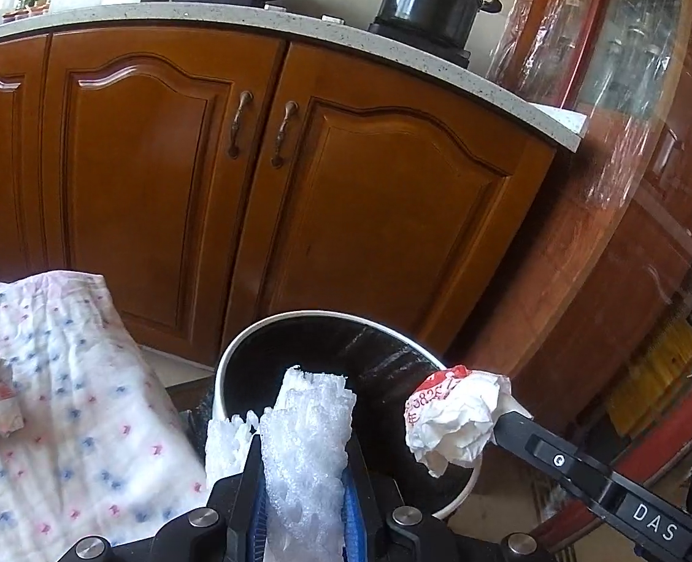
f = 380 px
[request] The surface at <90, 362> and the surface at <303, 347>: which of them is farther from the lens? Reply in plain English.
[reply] Comparing the surface at <90, 362> with the surface at <303, 347>, the object at greater depth is the surface at <303, 347>.
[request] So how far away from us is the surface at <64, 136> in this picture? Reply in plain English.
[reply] In this image, the depth of the surface at <64, 136> is roughly 21.6 inches.
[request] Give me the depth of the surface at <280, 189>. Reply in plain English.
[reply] The camera depth at the surface at <280, 189> is 24.0 inches.
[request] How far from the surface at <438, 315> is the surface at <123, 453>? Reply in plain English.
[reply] The estimated distance from the surface at <438, 315> to the surface at <123, 453> is 24.4 inches.
